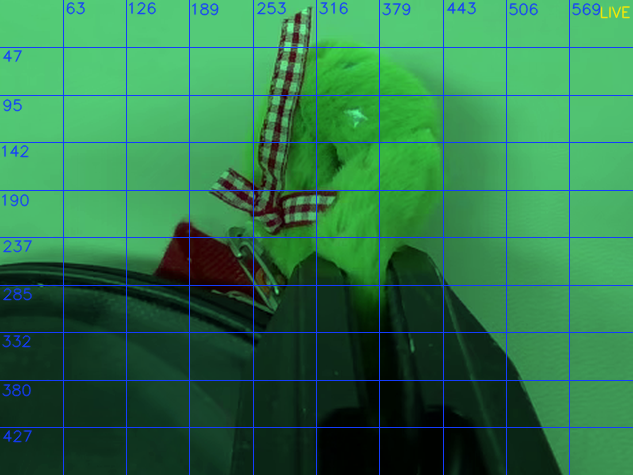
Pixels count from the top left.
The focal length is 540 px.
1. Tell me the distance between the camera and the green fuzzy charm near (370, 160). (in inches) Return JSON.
{"value_in": 3.7}
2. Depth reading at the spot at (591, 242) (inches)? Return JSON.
{"value_in": 4.1}
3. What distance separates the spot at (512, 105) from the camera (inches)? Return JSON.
{"value_in": 4.5}
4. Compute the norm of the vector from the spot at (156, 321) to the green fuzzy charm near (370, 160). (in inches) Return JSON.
{"value_in": 2.1}
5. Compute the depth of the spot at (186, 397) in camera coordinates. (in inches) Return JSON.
{"value_in": 4.0}
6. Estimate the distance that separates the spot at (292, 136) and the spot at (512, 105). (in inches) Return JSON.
{"value_in": 1.9}
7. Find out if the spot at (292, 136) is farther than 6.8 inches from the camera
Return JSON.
{"value": false}
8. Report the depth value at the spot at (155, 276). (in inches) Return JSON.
{"value_in": 4.3}
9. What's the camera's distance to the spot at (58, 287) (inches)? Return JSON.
{"value_in": 4.7}
